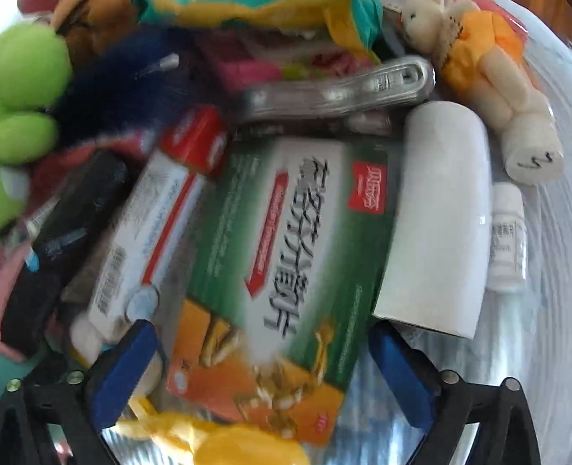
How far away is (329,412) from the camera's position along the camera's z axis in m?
0.085

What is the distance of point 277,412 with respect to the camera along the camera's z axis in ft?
0.290

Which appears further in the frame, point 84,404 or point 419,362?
point 419,362

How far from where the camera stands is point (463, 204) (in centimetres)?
7.6

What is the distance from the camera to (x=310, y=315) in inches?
3.86

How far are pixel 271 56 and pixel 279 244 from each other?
0.097m

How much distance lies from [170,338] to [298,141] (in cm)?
12.5

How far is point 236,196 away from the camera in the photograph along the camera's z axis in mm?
122

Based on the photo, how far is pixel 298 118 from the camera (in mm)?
114

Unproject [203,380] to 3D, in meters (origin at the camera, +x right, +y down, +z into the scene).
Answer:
(-0.037, 0.067, 0.099)

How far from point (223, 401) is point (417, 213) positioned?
0.111 meters

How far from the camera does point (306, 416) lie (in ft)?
0.281

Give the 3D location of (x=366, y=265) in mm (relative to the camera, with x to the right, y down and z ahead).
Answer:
(32, 13, 98)

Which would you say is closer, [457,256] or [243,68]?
[457,256]

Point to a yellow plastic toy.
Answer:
(252,463)

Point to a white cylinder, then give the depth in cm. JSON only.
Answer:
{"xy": [440, 220], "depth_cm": 7.8}

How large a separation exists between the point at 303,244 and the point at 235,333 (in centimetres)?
4.8

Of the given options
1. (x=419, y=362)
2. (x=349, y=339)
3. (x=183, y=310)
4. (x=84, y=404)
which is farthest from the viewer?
(x=183, y=310)

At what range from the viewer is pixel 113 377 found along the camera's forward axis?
0.059 metres
